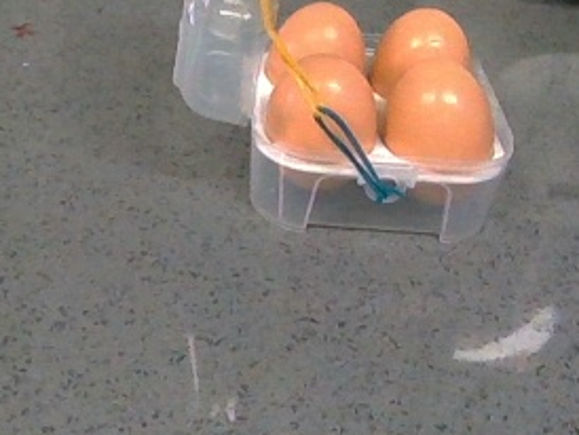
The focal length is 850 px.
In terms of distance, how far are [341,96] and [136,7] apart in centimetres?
21.6

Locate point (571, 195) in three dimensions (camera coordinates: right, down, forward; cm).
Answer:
(11.9, -1.0, 37.4)

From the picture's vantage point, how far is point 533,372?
29.0 cm

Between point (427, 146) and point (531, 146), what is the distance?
0.343ft

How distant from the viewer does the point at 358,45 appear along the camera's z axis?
350 millimetres

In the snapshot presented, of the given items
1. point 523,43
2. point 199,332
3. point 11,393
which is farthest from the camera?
point 523,43

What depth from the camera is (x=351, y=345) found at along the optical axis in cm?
28.9

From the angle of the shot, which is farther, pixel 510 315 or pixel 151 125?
pixel 151 125

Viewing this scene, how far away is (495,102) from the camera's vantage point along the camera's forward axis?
0.353 metres

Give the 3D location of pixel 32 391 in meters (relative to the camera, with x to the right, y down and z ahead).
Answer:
(-0.078, 0.053, 0.256)

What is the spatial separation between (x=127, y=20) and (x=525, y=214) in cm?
24.1

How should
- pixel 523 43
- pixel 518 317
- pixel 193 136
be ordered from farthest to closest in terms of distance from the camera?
pixel 523 43 > pixel 193 136 > pixel 518 317

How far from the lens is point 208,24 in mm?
280

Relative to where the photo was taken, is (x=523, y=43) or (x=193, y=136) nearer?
(x=193, y=136)

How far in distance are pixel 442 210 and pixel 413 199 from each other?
0.043ft

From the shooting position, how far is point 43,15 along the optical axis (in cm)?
46.0

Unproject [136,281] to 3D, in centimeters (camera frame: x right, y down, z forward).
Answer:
(-5.5, 2.3, 29.9)

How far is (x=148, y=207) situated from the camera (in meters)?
0.332

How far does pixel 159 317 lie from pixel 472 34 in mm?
291

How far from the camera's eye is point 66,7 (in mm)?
470

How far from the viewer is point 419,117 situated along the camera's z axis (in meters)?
0.317

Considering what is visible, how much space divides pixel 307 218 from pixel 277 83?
0.053m
